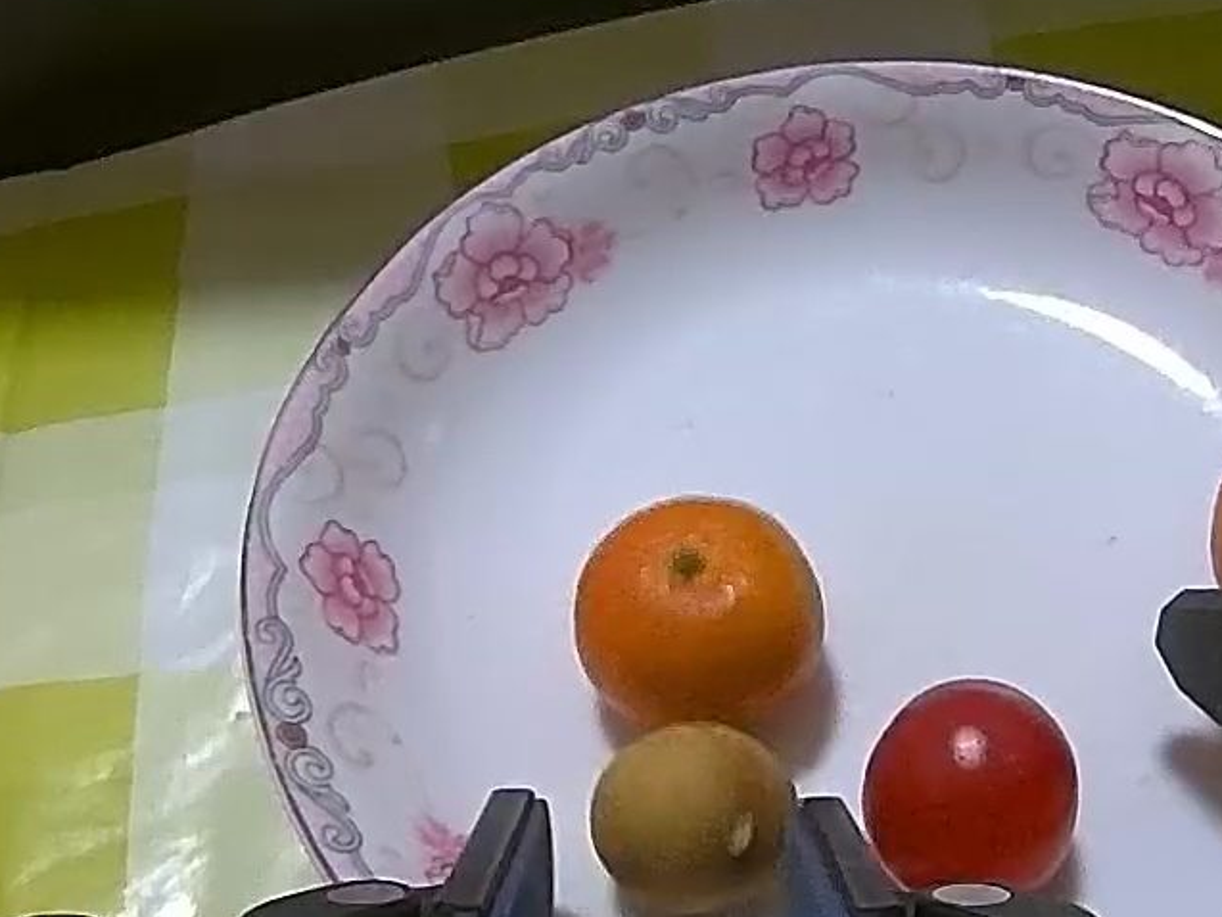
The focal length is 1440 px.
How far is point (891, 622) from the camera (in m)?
0.20
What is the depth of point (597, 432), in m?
0.23
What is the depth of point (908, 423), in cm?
22.4
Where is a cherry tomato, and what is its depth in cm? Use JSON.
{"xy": [973, 766], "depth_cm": 16.4}
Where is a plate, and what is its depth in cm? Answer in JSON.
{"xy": [963, 317], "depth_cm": 23.5}
